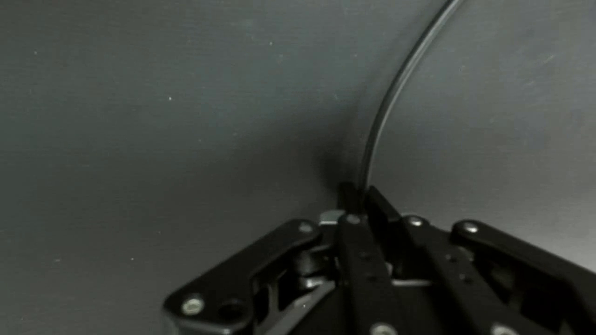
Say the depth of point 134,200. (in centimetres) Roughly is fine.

It's about 20 centimetres away.

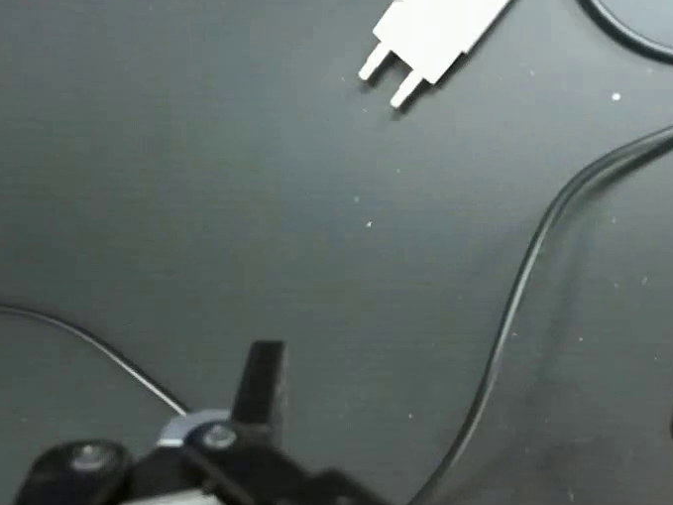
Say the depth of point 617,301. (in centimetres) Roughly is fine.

It's about 32 centimetres away.

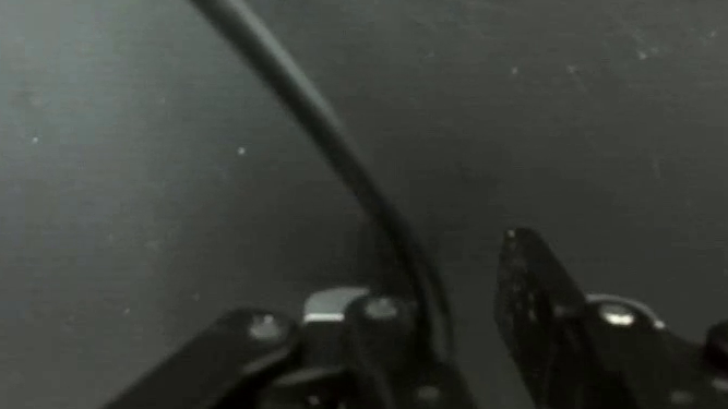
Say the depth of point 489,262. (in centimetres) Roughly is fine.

It's about 19 centimetres away.

